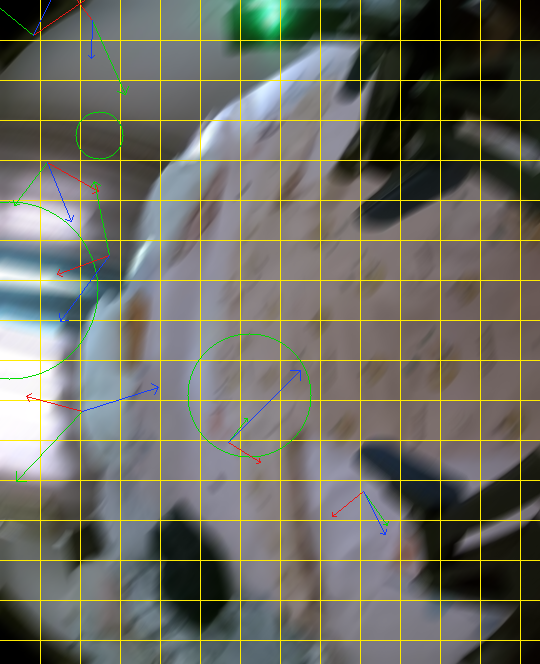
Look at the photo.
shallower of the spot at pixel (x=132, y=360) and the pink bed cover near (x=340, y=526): The pink bed cover near (x=340, y=526)
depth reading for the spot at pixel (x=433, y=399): 18.0 centimetres
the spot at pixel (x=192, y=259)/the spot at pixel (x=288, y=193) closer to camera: The spot at pixel (x=288, y=193)
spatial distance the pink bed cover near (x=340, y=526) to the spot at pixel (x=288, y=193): 46.2 centimetres
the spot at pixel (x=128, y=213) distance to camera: 112.5 centimetres
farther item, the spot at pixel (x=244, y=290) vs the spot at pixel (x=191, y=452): The spot at pixel (x=191, y=452)
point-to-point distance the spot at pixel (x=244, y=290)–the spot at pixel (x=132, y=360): 43.0 centimetres
